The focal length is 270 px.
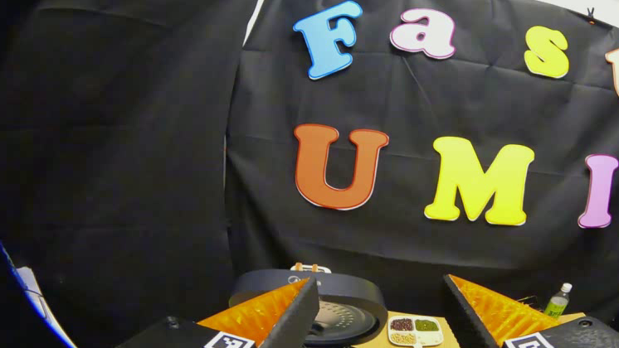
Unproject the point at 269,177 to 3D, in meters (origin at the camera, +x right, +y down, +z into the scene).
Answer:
(-0.144, 0.015, 0.931)

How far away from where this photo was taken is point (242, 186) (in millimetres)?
965

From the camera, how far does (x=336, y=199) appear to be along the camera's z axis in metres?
0.853

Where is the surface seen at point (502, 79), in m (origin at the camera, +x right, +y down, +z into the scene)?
(0.581, -0.348, 0.618)

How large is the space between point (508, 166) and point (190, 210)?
104.7cm

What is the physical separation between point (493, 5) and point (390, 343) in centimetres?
128.1

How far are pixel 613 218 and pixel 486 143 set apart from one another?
57.0 cm

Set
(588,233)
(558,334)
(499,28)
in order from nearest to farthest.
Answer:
(558,334)
(588,233)
(499,28)

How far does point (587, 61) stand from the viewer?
459 millimetres

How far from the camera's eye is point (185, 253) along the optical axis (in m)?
0.825

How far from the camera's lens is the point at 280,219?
3.033 ft

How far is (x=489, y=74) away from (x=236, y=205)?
3.360 ft

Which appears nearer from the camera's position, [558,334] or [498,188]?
[558,334]

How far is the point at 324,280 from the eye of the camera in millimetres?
276

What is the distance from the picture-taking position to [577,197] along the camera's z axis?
50.5cm

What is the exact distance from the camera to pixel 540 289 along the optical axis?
0.556 m

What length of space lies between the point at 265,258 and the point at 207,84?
73.8cm

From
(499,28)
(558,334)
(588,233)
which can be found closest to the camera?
(558,334)

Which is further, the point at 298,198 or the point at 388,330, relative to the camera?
the point at 298,198

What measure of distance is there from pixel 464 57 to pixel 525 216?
630mm

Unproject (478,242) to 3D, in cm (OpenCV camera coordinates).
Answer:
(51.0, 25.3, 67.6)

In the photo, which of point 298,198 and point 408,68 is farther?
point 298,198

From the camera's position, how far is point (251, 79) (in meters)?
0.937
